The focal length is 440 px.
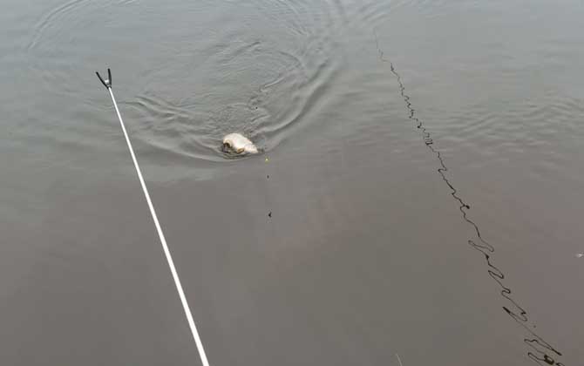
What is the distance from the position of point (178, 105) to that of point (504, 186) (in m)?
5.25

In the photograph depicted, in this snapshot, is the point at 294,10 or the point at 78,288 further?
the point at 294,10

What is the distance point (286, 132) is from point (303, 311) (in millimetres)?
3078

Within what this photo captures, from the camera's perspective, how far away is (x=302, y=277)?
195 inches

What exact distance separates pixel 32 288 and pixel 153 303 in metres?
1.49

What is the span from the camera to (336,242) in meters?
5.27

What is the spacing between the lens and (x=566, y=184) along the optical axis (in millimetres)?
5668

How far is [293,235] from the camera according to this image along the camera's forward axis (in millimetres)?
5375

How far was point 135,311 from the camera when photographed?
189 inches

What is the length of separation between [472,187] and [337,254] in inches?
81.6

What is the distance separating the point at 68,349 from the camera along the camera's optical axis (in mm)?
4527

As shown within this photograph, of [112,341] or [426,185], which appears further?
[426,185]

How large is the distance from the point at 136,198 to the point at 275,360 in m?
2.99

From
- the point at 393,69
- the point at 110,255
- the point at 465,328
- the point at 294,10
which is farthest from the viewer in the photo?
the point at 294,10

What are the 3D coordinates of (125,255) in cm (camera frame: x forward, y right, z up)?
(530, -199, -87)

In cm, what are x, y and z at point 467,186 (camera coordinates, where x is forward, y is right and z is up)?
(579, 230, -5)

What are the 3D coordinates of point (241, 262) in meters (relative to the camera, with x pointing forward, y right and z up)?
(5.13, -0.59, -0.92)

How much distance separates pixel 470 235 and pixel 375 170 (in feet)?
5.03

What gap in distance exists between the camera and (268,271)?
504 cm

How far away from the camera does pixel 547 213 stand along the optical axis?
17.6 feet

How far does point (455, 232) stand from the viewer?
5.30 meters

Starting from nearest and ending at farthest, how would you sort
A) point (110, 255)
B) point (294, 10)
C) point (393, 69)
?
point (110, 255) → point (393, 69) → point (294, 10)
